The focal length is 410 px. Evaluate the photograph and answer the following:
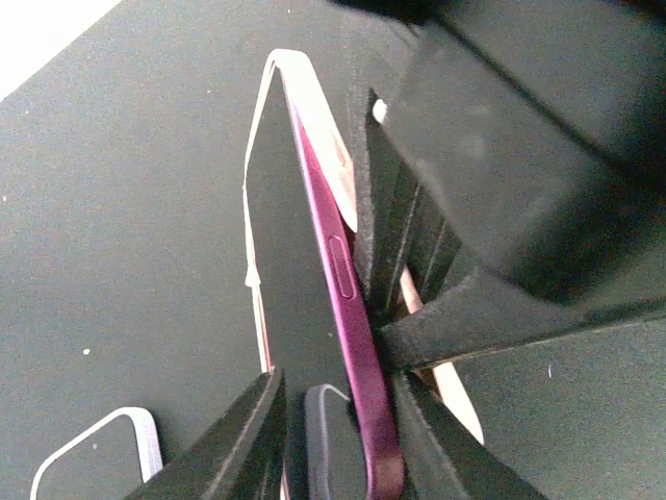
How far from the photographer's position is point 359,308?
97mm

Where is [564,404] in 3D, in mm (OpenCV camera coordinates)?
(80, 53, 141)

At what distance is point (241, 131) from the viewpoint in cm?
27.2

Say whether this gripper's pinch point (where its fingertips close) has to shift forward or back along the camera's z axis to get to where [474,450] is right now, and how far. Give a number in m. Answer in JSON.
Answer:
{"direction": "back", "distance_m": 0.037}

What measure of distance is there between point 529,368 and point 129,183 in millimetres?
287

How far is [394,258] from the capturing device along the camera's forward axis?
9.4 cm

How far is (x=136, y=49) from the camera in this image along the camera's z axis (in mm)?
388

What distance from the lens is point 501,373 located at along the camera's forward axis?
0.15 meters

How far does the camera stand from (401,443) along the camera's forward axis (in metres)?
0.08

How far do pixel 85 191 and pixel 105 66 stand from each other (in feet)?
0.53

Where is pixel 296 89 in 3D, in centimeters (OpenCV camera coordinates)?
(-1.3, -5.4, 13.5)

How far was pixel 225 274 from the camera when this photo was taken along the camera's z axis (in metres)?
0.23

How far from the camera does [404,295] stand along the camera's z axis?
0.10m

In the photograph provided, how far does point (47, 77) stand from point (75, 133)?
14.6 centimetres

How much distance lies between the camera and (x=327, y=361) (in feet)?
0.33

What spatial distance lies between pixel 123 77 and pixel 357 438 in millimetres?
406

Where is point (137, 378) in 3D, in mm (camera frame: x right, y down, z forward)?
(-108, 69, 224)

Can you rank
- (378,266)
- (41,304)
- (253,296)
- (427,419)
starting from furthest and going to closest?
(41,304) → (253,296) → (378,266) → (427,419)

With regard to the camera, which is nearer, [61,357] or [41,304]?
[61,357]

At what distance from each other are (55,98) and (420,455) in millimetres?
506

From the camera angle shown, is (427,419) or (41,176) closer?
(427,419)

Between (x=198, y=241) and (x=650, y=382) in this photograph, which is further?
(x=198, y=241)

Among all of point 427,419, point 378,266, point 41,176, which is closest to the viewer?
point 427,419

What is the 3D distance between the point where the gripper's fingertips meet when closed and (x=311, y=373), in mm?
16

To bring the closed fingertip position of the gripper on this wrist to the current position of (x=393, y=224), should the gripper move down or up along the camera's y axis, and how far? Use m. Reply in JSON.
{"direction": "up", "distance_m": 0.039}

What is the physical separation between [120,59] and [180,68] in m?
0.10

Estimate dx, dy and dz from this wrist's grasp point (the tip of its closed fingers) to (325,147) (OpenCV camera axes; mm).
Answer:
(-3, -64, 25)
